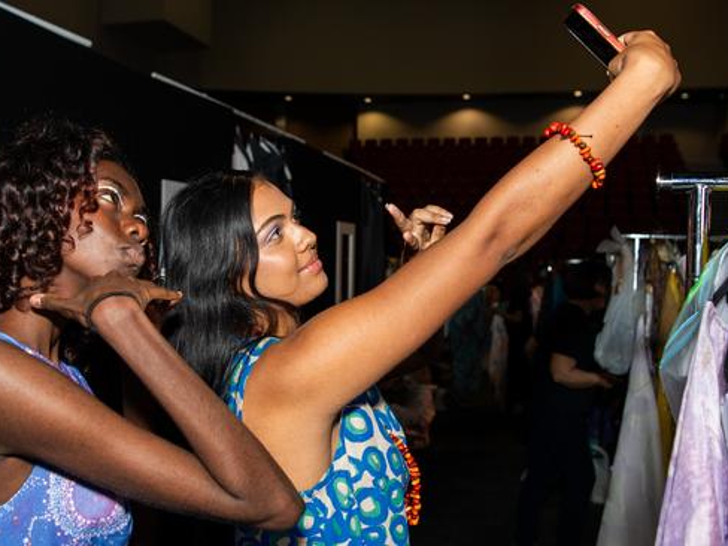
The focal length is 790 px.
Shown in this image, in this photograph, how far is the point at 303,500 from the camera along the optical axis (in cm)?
102

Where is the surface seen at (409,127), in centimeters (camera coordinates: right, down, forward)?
(82, -262, 1427)

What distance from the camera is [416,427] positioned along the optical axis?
2.67 m

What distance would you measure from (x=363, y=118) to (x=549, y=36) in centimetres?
367

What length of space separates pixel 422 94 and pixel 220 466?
1257 cm

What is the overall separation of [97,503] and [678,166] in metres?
12.1

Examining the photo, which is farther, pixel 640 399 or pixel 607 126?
pixel 640 399

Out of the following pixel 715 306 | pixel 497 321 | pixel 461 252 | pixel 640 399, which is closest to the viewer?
pixel 461 252

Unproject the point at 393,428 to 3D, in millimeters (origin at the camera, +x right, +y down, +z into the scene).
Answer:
(46, 247, 1256)

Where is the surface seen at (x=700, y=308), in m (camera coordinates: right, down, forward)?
(0.64, 0.07, 1.50)

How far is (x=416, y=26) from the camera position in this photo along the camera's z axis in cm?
1286

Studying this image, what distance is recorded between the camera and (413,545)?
13.0 feet

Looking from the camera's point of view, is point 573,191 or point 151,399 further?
point 151,399

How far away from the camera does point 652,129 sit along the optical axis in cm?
1324

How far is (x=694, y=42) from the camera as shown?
1197cm

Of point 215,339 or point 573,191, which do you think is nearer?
point 573,191

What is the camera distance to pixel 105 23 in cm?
1001

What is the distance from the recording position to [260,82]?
13.0m

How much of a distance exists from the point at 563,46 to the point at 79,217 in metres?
12.4

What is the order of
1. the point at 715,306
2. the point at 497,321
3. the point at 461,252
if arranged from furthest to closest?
the point at 497,321, the point at 715,306, the point at 461,252

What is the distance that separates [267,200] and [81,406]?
1.76 ft

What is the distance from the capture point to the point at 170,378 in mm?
848

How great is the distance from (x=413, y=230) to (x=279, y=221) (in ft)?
0.89
